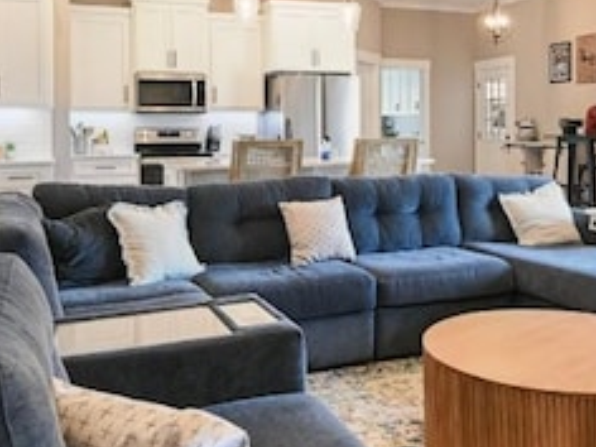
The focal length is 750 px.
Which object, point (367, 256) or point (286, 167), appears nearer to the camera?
point (367, 256)

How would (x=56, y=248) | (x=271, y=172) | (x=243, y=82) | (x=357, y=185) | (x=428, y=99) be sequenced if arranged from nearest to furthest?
(x=56, y=248)
(x=357, y=185)
(x=271, y=172)
(x=243, y=82)
(x=428, y=99)

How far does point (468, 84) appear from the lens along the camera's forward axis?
984 cm

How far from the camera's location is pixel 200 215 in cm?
393

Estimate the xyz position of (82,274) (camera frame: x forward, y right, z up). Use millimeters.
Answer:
(3592, -963, -210)

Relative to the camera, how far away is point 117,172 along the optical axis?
744cm

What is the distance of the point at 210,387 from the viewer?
2.19 metres

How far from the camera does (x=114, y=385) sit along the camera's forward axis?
2.12 metres

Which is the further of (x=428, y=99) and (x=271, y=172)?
(x=428, y=99)

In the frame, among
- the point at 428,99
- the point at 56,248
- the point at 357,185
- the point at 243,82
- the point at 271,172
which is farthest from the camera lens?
the point at 428,99

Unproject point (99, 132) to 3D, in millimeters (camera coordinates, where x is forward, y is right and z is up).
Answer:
(7629, -1929, 935)

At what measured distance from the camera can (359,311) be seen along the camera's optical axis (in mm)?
3609

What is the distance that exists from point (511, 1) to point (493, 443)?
788 cm

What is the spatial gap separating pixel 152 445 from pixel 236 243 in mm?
2817

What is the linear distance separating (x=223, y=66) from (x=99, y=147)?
1.46 meters

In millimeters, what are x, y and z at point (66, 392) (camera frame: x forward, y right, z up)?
(1327, -373, -271)

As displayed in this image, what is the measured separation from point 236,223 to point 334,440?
2.26 metres

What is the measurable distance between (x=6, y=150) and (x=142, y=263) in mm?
3996

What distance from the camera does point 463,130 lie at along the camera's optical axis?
9900 millimetres

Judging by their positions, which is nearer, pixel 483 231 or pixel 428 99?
pixel 483 231

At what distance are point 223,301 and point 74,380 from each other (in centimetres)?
85

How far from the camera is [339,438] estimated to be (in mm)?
1814

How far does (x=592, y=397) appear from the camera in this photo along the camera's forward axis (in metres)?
2.07
